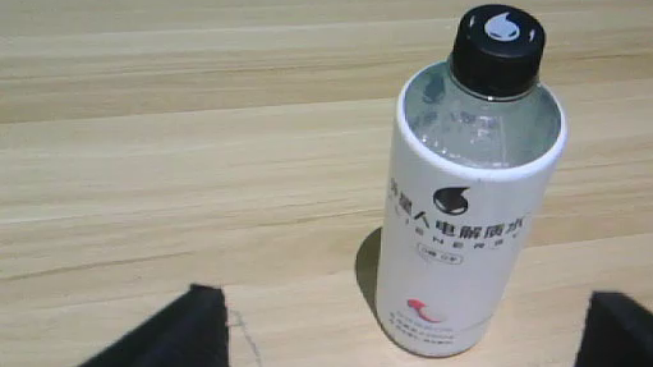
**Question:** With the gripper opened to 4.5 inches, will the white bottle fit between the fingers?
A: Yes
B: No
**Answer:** A

